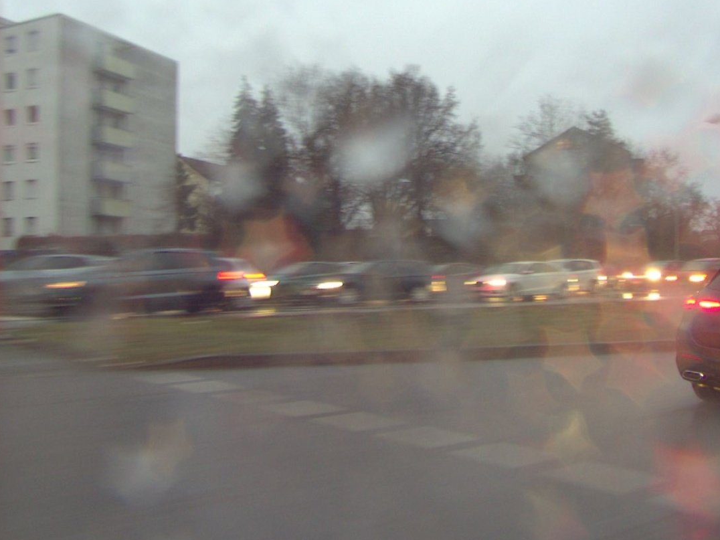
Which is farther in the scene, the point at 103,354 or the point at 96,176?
the point at 96,176

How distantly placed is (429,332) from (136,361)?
460cm

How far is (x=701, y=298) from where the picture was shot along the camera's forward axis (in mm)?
5691

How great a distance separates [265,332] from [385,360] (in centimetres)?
251

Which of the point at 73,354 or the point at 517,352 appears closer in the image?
the point at 73,354

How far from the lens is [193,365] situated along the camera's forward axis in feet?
27.0

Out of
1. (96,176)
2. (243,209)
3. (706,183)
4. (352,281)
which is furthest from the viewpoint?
(96,176)

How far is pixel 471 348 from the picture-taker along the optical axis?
378 inches

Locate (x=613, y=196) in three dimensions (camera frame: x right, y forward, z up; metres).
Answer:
(18.77, 49.91, 5.28)

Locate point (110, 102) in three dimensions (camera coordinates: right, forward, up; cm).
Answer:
(-1996, 5131, 1285)

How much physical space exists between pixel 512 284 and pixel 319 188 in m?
18.6

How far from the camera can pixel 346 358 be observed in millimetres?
8837

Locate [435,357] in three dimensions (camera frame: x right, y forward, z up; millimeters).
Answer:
(1026, 9192, -1156)

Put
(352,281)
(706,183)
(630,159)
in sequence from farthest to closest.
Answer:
(630,159), (352,281), (706,183)

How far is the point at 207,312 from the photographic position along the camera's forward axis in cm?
1343

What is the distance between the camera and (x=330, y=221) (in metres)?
45.8

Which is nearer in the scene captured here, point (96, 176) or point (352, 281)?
point (352, 281)

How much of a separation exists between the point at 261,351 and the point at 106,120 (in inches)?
1948

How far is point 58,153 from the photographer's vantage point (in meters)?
48.2

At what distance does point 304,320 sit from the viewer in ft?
41.8

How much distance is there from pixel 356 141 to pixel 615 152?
29921mm

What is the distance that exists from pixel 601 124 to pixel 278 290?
48.8 metres

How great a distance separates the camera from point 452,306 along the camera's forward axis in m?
15.8
